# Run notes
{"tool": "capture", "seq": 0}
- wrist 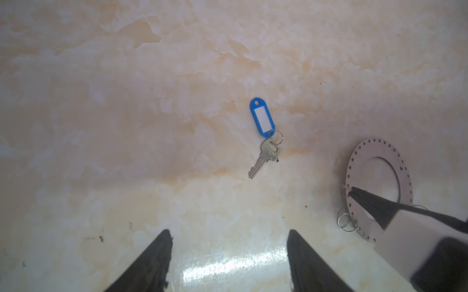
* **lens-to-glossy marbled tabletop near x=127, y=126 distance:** 17 centimetres
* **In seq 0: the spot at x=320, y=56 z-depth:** 23 centimetres
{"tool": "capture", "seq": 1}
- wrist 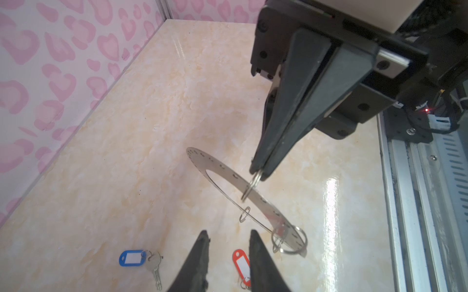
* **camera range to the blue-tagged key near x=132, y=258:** 28 centimetres
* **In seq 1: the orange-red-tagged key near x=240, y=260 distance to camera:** 27 centimetres
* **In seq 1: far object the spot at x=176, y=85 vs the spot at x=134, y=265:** the spot at x=176, y=85
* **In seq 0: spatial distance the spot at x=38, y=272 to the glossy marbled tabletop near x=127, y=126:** 14 centimetres
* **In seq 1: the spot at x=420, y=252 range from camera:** 25 centimetres
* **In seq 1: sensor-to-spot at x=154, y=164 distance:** 37 centimetres
